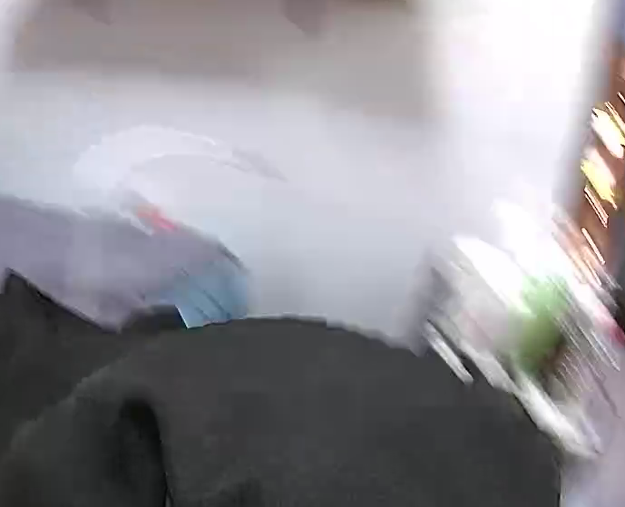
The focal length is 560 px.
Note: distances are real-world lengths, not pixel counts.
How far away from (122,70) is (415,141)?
871 mm

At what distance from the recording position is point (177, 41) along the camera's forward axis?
1.476m

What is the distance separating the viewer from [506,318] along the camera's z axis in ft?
3.320

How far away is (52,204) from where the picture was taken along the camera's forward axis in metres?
1.774

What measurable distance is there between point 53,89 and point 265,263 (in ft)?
2.949

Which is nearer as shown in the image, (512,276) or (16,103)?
(512,276)

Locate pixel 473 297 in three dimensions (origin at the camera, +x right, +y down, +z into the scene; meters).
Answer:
(0.310, 0.073, 1.036)

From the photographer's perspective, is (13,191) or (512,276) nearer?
(512,276)

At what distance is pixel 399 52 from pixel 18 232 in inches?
45.56

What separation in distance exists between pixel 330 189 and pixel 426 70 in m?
0.420

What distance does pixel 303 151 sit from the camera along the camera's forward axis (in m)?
1.502

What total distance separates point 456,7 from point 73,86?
1161 millimetres

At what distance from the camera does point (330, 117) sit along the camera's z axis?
144.9 centimetres

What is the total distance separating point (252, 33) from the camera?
1.419 meters

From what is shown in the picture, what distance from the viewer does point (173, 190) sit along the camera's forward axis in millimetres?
1647

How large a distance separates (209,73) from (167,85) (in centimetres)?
14.1

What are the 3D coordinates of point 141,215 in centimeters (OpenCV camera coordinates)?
(-49.2, -12.0, 156.9)

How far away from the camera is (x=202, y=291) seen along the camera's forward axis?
1339 mm

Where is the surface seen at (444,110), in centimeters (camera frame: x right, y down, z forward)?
(34.6, -37.1, 136.6)

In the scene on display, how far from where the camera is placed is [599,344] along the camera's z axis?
0.908 metres
